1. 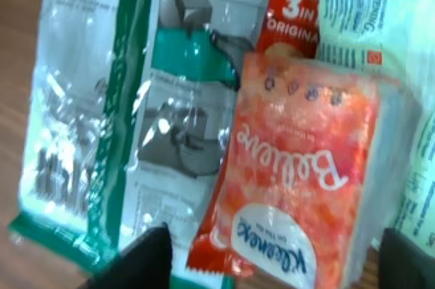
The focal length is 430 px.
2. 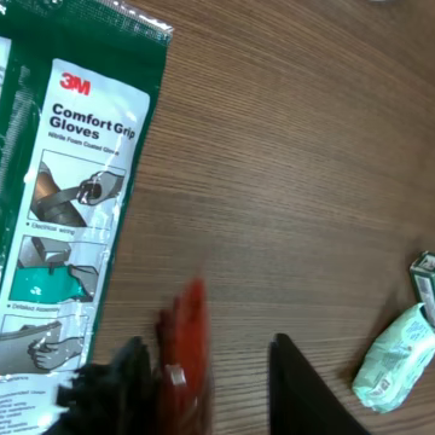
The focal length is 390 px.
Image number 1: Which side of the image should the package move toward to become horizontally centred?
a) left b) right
a) left
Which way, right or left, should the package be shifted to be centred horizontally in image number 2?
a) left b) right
a) left
